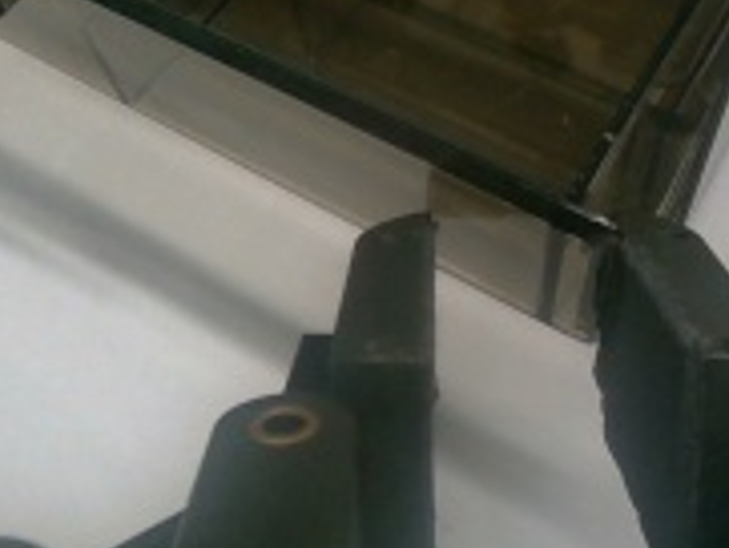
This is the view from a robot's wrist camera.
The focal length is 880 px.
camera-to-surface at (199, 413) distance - 156 mm.
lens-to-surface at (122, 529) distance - 149 mm.
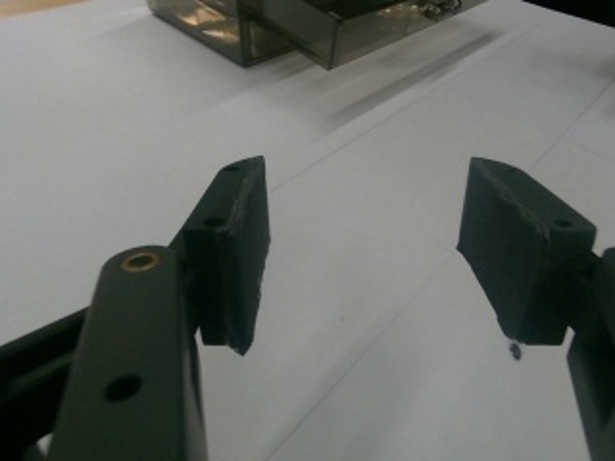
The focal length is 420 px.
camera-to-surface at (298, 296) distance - 177 mm.
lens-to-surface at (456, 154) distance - 249 mm.
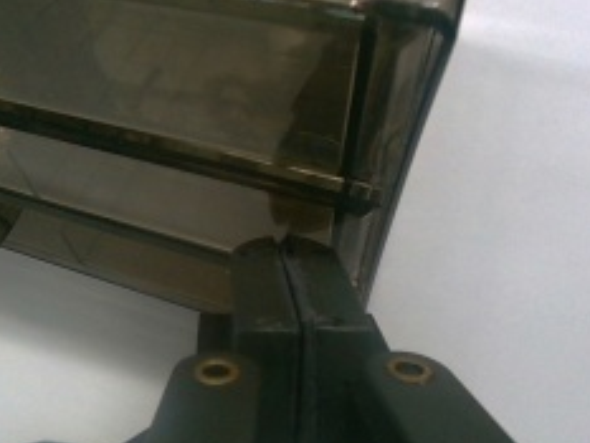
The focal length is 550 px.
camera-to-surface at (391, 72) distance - 73 mm.
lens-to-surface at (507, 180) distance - 179 mm.
